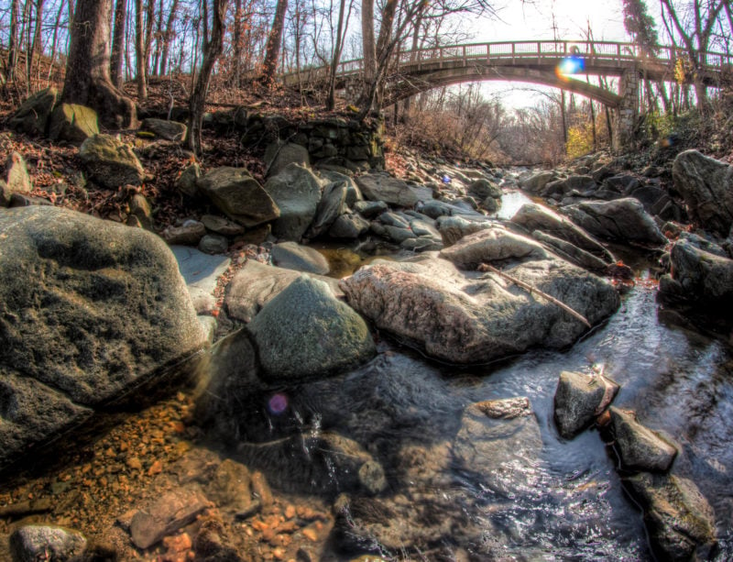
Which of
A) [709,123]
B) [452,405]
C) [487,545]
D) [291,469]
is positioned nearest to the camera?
[487,545]

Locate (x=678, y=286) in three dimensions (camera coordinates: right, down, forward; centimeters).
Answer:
(393, 7, 509)

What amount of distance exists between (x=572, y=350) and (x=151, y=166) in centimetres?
627

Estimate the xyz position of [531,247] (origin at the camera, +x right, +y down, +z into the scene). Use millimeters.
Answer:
(2084, -427, 5090)

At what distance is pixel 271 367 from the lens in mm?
3375

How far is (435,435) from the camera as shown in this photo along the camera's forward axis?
9.37ft

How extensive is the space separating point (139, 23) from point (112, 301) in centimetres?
968

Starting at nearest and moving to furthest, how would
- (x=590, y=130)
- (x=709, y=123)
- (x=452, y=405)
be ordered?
1. (x=452, y=405)
2. (x=709, y=123)
3. (x=590, y=130)

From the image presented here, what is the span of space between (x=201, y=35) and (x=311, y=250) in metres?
8.46

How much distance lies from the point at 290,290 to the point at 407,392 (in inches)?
53.4

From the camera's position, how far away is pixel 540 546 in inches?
82.8

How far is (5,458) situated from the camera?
235cm

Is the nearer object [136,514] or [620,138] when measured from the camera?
[136,514]

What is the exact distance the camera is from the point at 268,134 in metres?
8.23

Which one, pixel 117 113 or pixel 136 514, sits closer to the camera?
pixel 136 514

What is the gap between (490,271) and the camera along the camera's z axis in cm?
468

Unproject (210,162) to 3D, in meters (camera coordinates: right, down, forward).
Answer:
(-2.78, -2.11, 7.20)

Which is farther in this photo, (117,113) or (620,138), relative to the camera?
(620,138)

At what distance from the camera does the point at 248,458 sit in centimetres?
261

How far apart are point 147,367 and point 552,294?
149 inches

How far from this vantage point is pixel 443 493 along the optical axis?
2400 millimetres

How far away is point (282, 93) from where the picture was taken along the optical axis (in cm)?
1137

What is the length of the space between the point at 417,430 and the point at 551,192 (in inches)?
520
